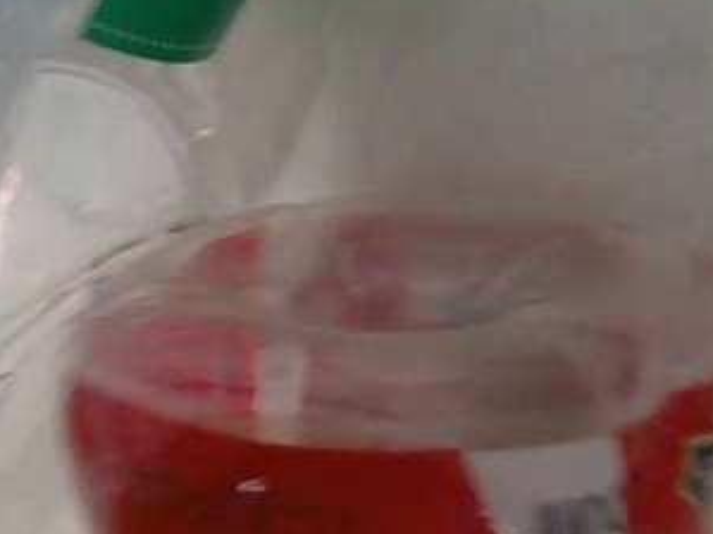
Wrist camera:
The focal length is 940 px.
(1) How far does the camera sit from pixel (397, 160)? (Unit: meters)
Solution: 0.123 meters, roughly.
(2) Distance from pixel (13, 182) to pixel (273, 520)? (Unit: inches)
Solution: Roughly 4.2 inches.
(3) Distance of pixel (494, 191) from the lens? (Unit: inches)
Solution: Roughly 4.6 inches.
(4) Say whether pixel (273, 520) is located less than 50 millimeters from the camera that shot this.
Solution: nope
